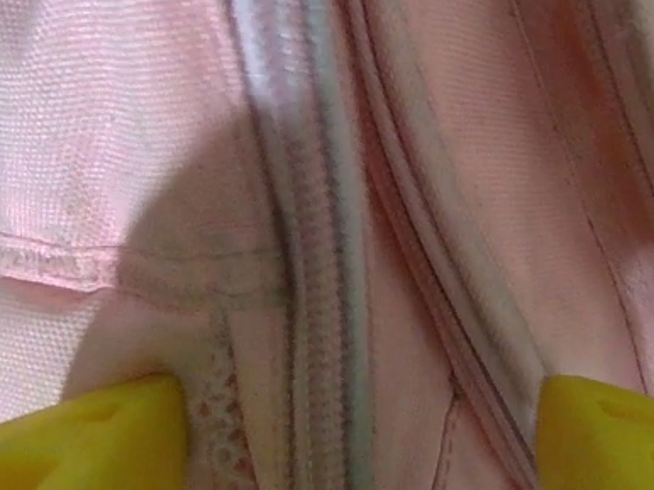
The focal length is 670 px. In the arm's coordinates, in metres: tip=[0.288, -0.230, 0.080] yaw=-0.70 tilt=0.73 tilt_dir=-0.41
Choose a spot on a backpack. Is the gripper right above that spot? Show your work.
Backpack: pixel (448, 95)
Spot straight below the gripper: (359, 406)
Error right in the picture ≈ 0.034 m
Error up in the picture ≈ 0.038 m
Picture right, in the arm's axes = (cos(yaw), sin(yaw)) = (cos(-0.70), sin(-0.70)) = (0.765, -0.644)
Picture up, in the arm's axes = (-sin(yaw), cos(yaw)) = (0.644, 0.765)
Move = error right · picture right + error up · picture up = 0.034 · (0.765, -0.644) + 0.038 · (0.644, 0.765) = (0.050, 0.007) m
New position = tip + move = (0.288, -0.230) + (0.050, 0.007) = (0.338, -0.223) m
Distance to move = √(0.050² + 0.007²) = 0.050 m
Lined up (within 0.02 m)? 0.050 ≥ 0.02, so no
